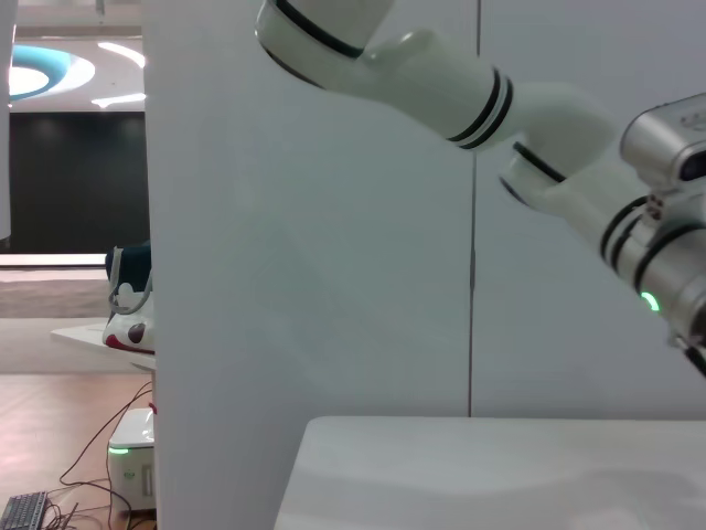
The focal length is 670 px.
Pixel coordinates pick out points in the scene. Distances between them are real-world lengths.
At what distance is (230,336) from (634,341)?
48.9 centimetres

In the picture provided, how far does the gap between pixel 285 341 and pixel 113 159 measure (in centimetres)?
434.2

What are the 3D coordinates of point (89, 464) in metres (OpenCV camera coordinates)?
(-0.968, 0.707, 2.413)

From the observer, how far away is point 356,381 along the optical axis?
83.2 centimetres

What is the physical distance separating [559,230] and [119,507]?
73.54 inches

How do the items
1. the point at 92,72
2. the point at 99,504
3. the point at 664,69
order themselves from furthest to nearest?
the point at 92,72 > the point at 99,504 > the point at 664,69

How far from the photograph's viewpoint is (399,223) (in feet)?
2.620

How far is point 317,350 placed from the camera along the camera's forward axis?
2.717 feet

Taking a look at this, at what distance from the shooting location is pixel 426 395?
0.830 metres

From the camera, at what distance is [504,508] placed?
0.573m

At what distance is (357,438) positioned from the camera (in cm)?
74.5

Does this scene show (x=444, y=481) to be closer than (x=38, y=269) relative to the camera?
Yes

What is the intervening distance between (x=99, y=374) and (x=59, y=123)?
227.6 centimetres

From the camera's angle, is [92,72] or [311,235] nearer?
[311,235]

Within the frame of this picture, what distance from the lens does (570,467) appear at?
66.1cm

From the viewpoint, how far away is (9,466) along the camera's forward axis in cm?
237.5

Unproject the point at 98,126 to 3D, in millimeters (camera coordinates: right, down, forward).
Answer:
(-1835, -983, 4725)

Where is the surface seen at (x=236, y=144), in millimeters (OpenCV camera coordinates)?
(-147, -146, 795)

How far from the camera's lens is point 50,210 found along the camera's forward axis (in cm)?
487.4

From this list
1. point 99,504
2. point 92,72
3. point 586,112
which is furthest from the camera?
point 92,72

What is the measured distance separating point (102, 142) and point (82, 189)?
36.6 cm

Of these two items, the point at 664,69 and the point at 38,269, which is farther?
the point at 38,269

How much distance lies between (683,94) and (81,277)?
4.703 meters
